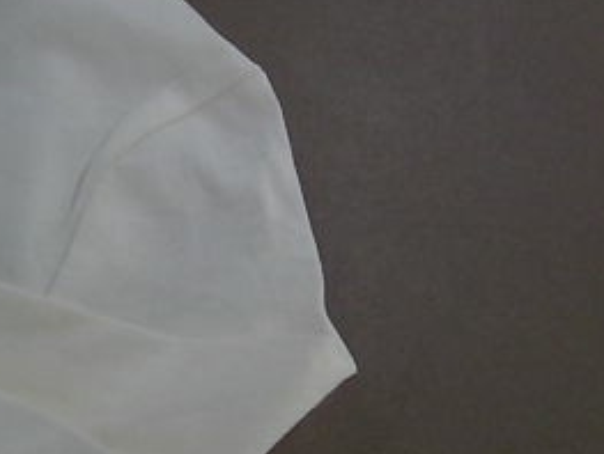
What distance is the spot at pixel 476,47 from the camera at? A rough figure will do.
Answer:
37 cm
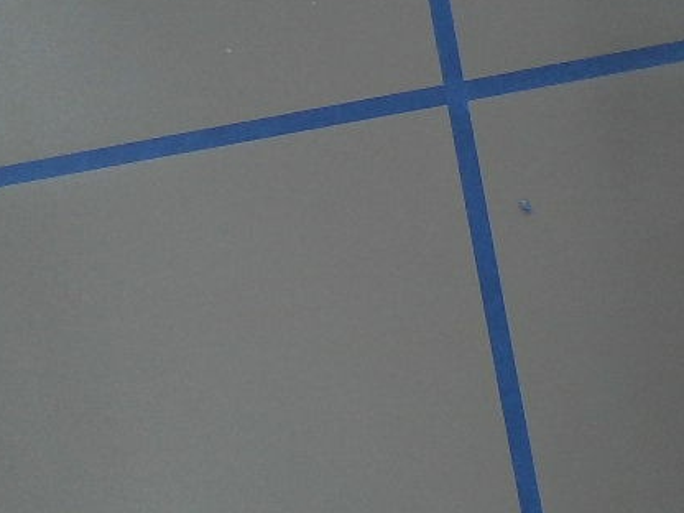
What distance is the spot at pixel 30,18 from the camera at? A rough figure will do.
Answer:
39 cm
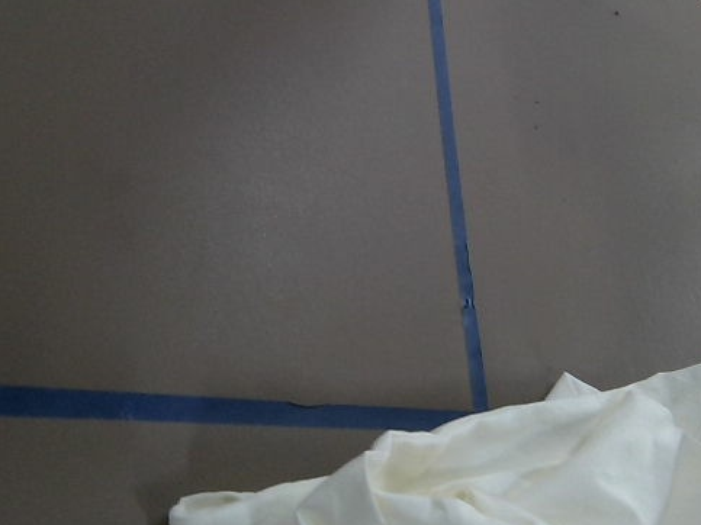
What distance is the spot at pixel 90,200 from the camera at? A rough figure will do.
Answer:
27 cm
